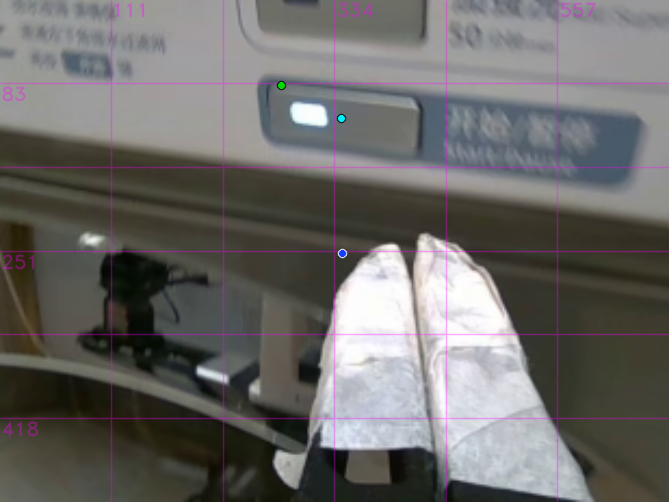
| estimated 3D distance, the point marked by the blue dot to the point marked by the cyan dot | 31 millimeters |
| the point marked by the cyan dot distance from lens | 134 millimeters |
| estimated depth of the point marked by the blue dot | 151 millimeters |
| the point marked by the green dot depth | 133 millimeters |
